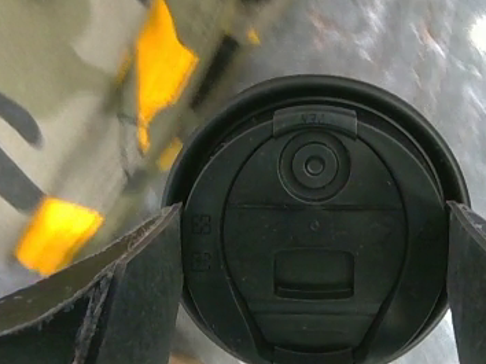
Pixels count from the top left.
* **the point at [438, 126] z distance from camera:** 9.0 in
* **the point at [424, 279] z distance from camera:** 5.4 in
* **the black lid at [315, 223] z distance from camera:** 5.5 in
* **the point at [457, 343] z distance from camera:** 5.2 in
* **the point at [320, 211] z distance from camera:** 5.4 in
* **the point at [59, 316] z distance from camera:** 3.2 in
